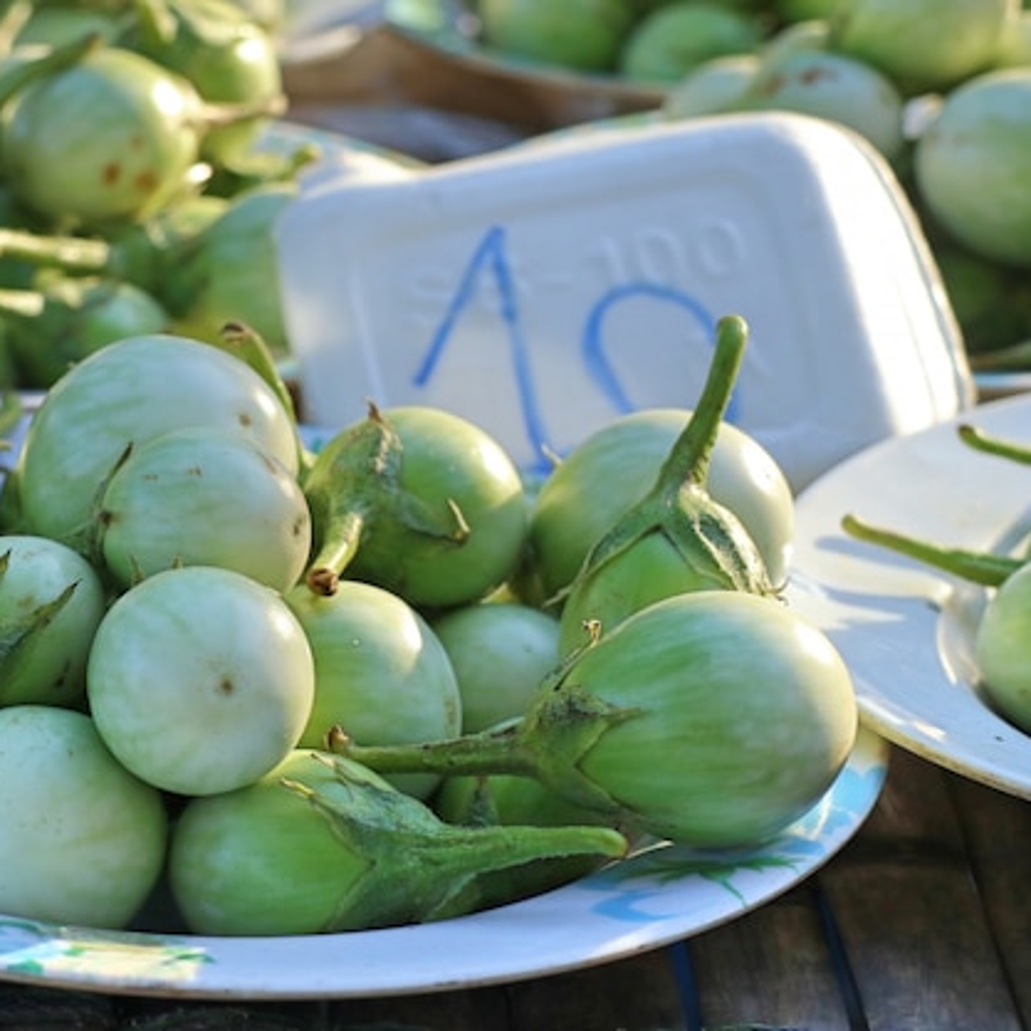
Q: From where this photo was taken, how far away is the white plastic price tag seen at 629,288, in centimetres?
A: The camera is 69.8 centimetres from the white plastic price tag seen at 629,288.
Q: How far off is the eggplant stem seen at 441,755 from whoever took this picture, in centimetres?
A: 50.6 centimetres, roughly.
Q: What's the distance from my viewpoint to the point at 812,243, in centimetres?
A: About 69.0 centimetres.
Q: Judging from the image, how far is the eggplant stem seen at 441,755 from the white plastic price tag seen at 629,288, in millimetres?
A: The distance is about 216 millimetres.
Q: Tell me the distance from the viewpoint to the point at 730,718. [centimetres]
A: Roughly 48.9 centimetres from the viewpoint.
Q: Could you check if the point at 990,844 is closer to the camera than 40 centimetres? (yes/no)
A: No
